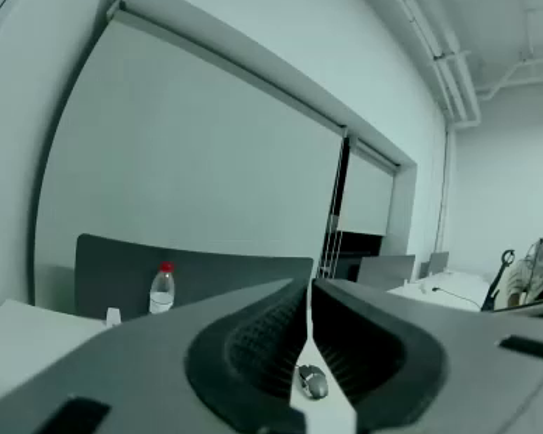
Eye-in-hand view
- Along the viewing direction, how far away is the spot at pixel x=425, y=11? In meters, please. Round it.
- 0.85 m
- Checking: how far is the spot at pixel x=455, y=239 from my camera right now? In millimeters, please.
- 2030 mm
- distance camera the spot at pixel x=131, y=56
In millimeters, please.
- 542 mm
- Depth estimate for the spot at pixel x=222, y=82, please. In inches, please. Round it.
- 29 in
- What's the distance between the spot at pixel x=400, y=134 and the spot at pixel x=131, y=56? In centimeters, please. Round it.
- 158 cm
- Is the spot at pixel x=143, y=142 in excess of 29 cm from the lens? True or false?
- True
